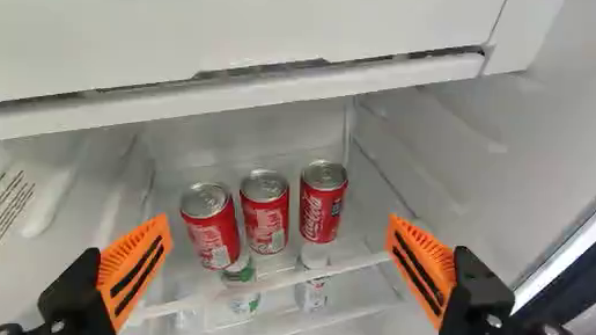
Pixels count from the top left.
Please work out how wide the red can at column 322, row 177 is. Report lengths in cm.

~4.8 cm.

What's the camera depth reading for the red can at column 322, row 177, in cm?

~32.3 cm.

